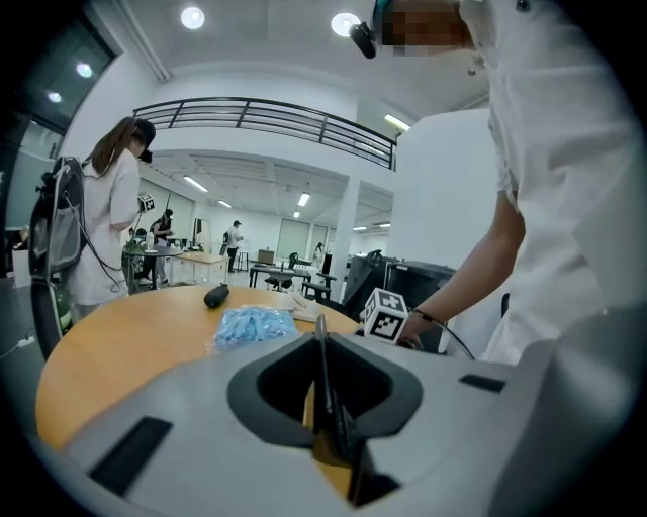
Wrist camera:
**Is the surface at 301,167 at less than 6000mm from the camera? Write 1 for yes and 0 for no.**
1

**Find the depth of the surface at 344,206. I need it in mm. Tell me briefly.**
The estimated depth of the surface at 344,206 from the camera is 2451mm.

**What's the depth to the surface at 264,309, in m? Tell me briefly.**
From the lens, the surface at 264,309 is about 0.506m away.

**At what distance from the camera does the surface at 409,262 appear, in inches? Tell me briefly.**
In this image, the depth of the surface at 409,262 is roughly 52.7in.

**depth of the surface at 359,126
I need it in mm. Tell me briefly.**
The distance from the camera to the surface at 359,126 is 2370mm.

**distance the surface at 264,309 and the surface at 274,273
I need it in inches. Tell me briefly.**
The surface at 264,309 and the surface at 274,273 sit about 76.6in from each other.

